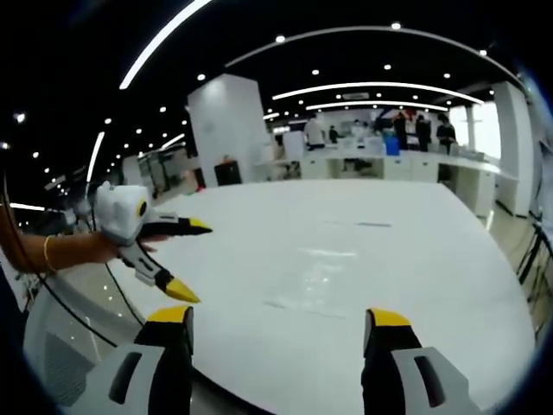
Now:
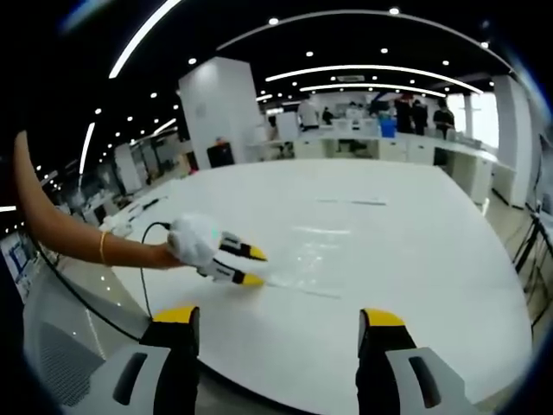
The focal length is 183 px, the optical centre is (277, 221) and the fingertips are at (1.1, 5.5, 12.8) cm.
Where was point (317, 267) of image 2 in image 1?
[322, 288]
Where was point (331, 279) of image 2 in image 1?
[335, 300]
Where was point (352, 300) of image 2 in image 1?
[357, 317]
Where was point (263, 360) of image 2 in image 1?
[265, 376]
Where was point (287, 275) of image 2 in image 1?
[291, 296]
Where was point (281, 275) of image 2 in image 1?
[286, 296]
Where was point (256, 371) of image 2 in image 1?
[257, 386]
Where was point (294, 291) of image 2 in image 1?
[298, 312]
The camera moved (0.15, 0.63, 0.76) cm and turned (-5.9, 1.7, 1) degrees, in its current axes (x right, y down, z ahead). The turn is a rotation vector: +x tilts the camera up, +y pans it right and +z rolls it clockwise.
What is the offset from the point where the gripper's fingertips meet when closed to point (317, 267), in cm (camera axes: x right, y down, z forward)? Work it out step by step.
Match in image 1: (322, 288)
Lens distortion: small
Corrected for the turn = (322, 288) rotated by (5.9, -1.7, -1) degrees = (316, 266)
Parallax in x = 316 - 317 = -1 px, too small to triangulate
Depth by eye: about 36.9 cm
Right of the camera: about 8.4 cm
Down from the camera: about 9.6 cm
Offset = (right, down, depth) - fingertips = (8.4, 9.6, 36.9) - (1.1, 5.5, 12.8) = (7.3, 4.1, 24.1) cm
Between the fingers? no
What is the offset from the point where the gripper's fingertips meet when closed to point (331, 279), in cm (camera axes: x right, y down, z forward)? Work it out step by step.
Match in image 1: (335, 300)
Lens distortion: small
Corrected for the turn = (335, 300) rotated by (5.9, -1.7, -1) degrees = (328, 277)
Parallax in x = 328 - 331 = -3 px, too small to triangulate
Depth by eye: about 33.5 cm
Right of the camera: about 10.5 cm
Down from the camera: about 11.3 cm
Offset = (right, down, depth) - fingertips = (10.5, 11.3, 33.5) - (1.1, 5.5, 12.8) = (9.4, 5.8, 20.7) cm
Between the fingers? no
